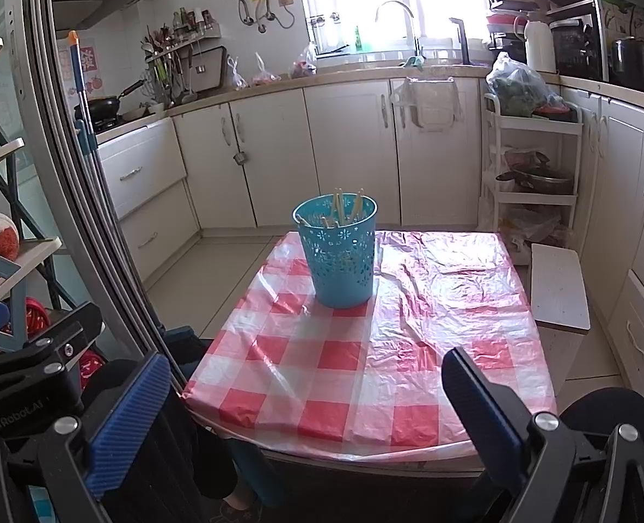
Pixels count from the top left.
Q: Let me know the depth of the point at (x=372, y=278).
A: 55.1 centimeters
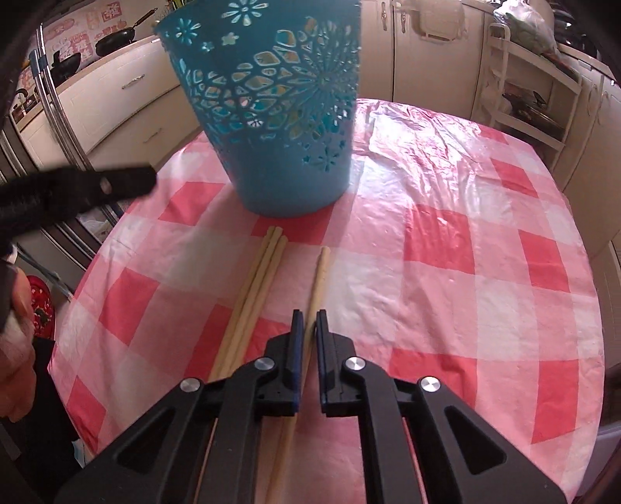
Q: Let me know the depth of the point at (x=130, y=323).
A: 13.6 centimeters
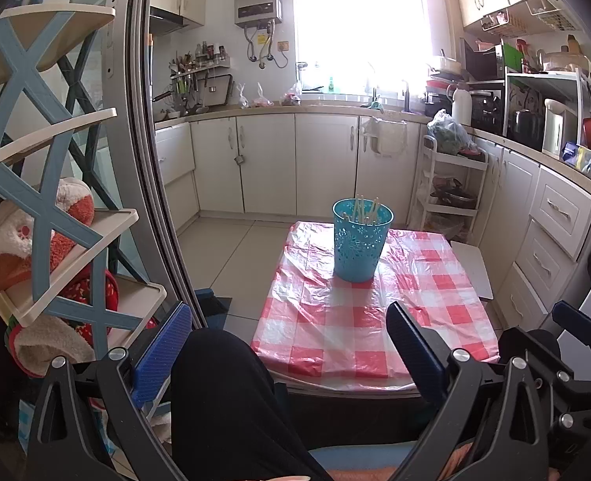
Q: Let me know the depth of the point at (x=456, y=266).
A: 55.9 centimeters
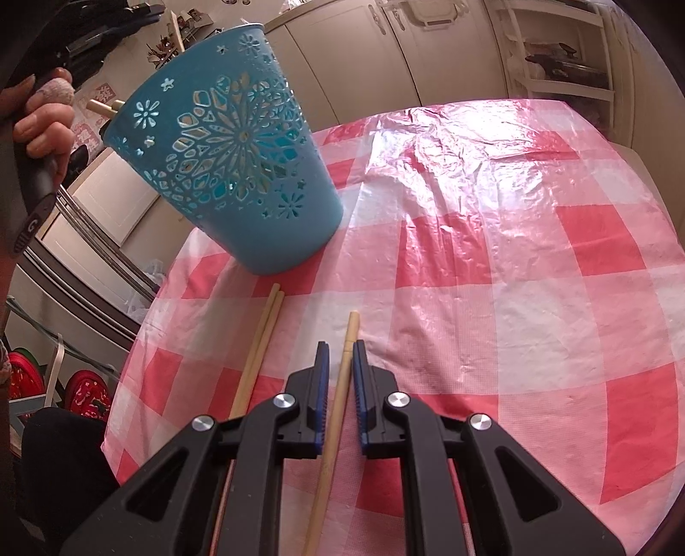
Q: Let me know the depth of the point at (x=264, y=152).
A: 12.6 centimeters
